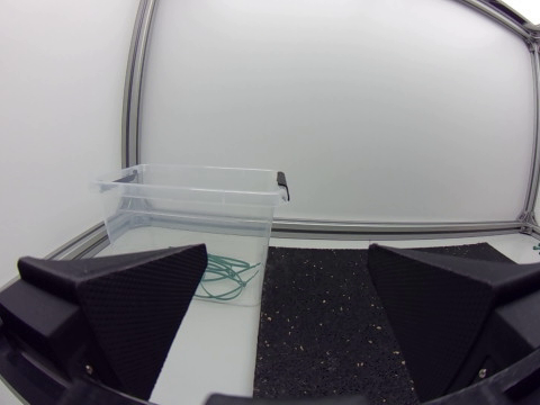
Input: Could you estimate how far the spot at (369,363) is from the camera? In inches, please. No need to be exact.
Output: 9 in.
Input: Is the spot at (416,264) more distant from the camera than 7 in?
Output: No.
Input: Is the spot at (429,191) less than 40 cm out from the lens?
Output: No.
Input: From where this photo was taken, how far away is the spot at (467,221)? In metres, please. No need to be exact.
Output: 0.64 m.
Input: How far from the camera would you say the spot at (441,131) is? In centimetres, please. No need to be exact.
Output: 58 cm.
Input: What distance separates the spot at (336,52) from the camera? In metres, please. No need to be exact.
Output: 0.53 m.
